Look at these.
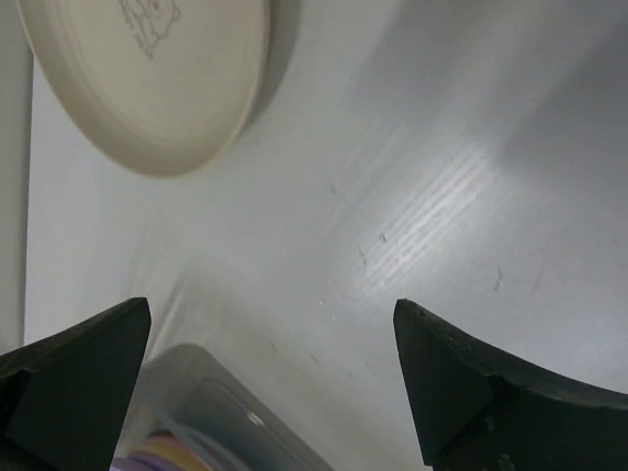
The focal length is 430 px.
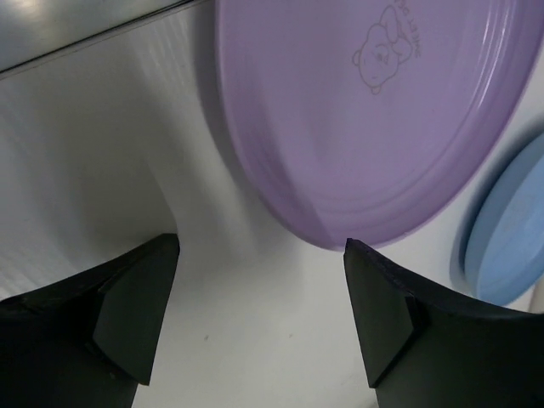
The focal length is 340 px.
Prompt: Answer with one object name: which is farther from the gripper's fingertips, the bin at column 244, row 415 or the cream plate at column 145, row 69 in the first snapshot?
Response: bin

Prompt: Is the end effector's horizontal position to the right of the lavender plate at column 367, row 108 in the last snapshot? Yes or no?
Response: no

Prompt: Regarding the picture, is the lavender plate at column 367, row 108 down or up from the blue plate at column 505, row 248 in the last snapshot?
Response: up

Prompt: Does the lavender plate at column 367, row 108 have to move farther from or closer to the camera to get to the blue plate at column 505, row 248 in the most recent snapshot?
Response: farther

